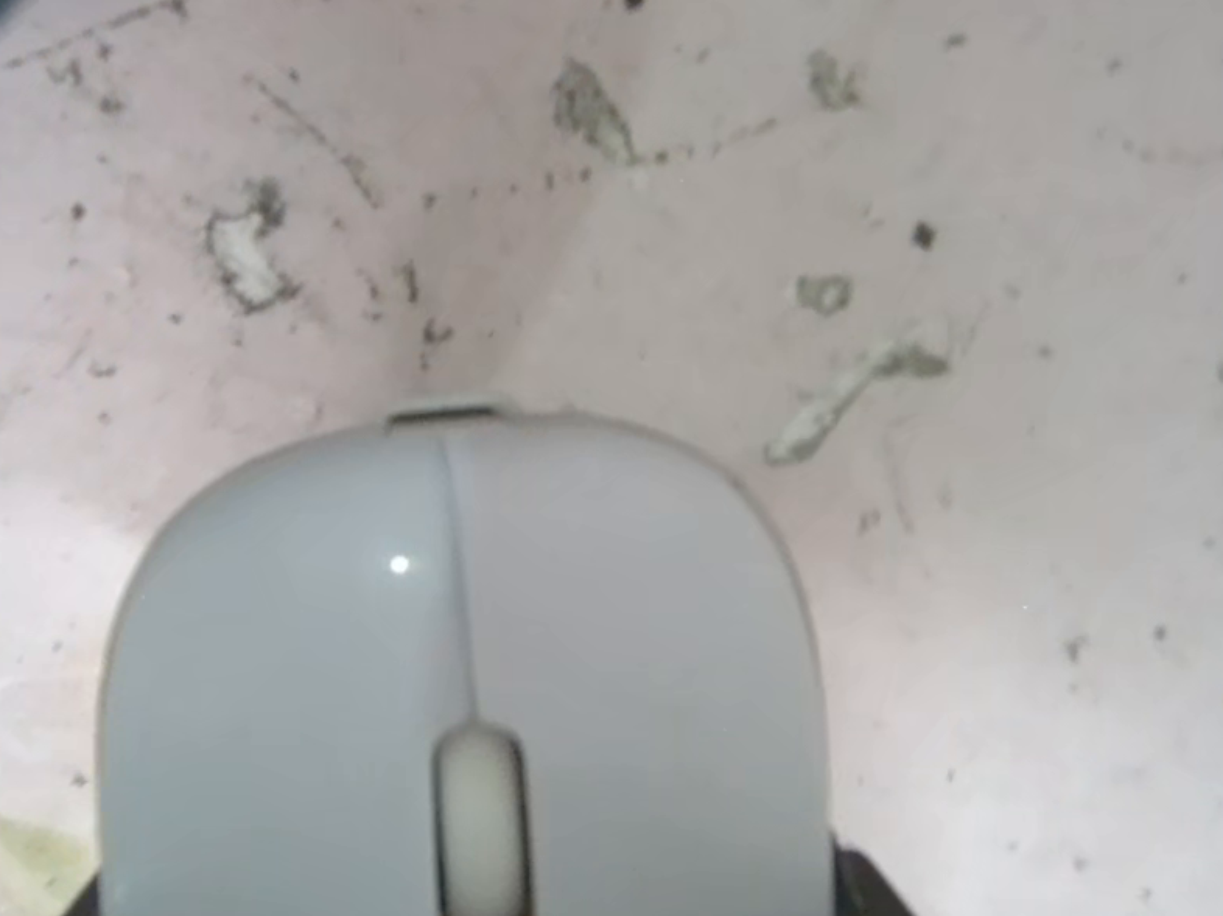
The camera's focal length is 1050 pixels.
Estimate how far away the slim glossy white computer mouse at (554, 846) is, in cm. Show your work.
Physical size: about 5.3 cm
Edges: (103, 846), (831, 846)
Size in the image = 831 - 103 = 728 px
Depth = focal length * physical size / size in the image = 1050 * 5.3 / 728 = 7.6 cm
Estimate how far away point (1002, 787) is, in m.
0.131
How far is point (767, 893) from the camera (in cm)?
7.7
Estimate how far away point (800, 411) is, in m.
0.115
